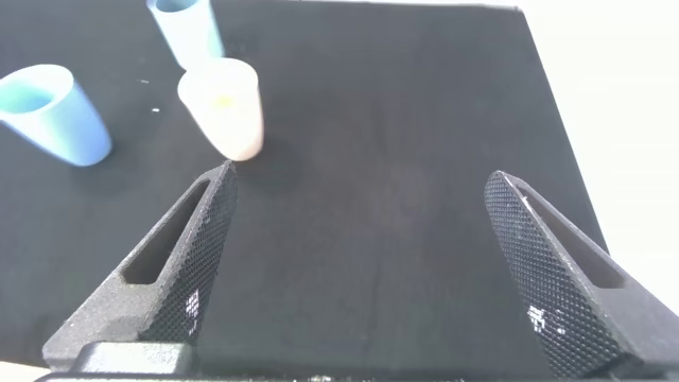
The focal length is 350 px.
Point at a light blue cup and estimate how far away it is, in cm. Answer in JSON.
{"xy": [53, 111], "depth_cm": 35.2}
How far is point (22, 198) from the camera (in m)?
0.411
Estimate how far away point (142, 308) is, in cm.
7.3
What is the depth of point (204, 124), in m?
0.377
